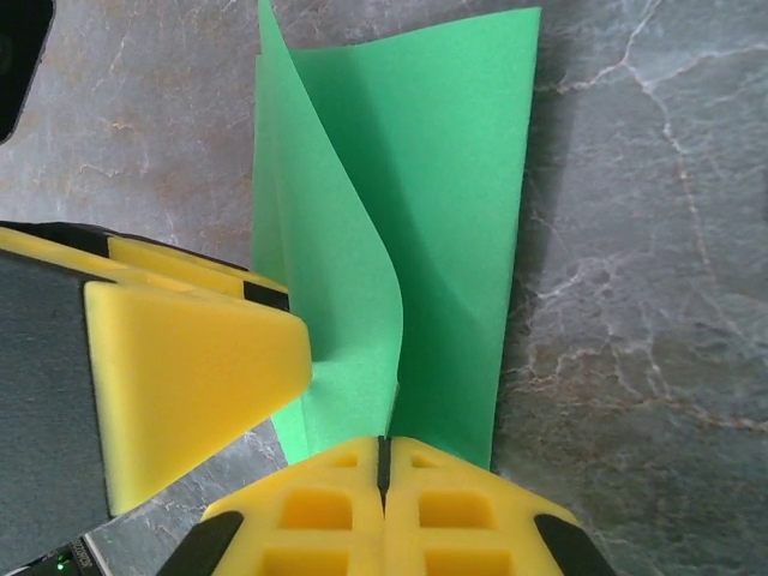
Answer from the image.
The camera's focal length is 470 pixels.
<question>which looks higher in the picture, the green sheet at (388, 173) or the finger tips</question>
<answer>the green sheet at (388, 173)</answer>
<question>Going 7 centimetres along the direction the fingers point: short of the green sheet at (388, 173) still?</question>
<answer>no</answer>
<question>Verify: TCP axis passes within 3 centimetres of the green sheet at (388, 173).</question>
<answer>no</answer>
